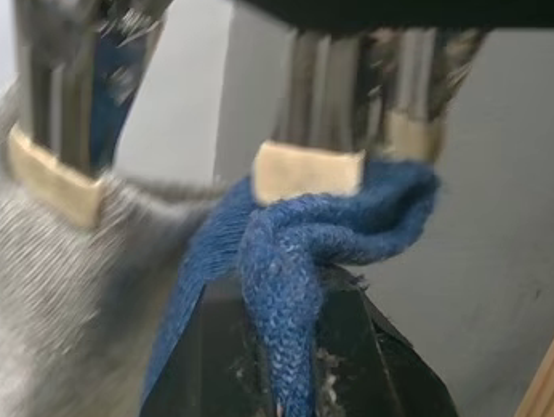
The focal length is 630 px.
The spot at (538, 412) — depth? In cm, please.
38.7 cm
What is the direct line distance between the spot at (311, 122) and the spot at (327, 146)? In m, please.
0.004 m
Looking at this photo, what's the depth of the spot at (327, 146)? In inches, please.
3.6 in
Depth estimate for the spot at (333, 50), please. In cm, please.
8.3 cm
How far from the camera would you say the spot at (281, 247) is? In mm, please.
80 mm
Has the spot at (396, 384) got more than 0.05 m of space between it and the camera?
yes
